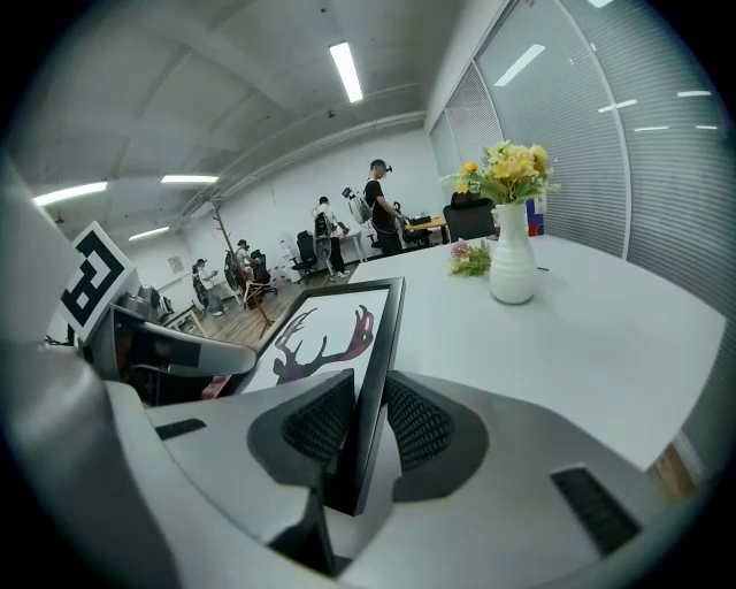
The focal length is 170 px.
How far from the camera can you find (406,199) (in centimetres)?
332.7

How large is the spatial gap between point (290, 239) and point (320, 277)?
4.246 feet

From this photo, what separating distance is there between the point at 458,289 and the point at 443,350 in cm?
22.6

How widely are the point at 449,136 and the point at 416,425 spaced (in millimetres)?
3229

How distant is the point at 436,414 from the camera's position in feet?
0.205

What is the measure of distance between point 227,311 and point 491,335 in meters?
5.418

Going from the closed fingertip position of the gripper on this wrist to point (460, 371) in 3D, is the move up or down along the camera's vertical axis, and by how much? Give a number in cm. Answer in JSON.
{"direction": "down", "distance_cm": 6.6}

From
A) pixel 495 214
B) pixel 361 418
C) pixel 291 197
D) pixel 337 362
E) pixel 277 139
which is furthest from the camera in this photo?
pixel 291 197

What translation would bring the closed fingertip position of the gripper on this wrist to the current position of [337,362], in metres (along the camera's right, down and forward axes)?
(-0.019, 0.004, 0.022)

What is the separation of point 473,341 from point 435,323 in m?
0.087

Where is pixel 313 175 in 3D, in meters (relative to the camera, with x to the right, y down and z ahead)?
(-1.333, -2.646, 3.490)

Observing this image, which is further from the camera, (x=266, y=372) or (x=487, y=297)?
(x=487, y=297)

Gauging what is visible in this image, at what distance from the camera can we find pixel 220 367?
104mm

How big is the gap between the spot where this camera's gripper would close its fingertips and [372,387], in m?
0.014

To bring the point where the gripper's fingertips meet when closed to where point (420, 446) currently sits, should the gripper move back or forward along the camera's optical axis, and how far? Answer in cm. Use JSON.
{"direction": "back", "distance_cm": 3.9}

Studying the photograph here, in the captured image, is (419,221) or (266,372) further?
(419,221)

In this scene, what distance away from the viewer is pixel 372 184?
195.1 centimetres

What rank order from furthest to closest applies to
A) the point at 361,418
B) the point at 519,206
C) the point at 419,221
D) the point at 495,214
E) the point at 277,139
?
the point at 277,139, the point at 419,221, the point at 495,214, the point at 519,206, the point at 361,418

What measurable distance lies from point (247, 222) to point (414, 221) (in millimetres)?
4582

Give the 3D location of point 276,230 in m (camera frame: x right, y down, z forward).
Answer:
(-2.468, -1.553, 4.095)

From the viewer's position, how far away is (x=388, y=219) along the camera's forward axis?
2102mm

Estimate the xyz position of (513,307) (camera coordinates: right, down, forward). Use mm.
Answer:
(296, 37, 304)

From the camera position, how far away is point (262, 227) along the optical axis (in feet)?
13.452

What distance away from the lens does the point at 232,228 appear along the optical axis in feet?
13.825

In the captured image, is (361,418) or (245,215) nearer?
(361,418)

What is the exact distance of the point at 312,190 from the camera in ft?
11.893

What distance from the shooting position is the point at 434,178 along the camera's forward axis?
305.2cm
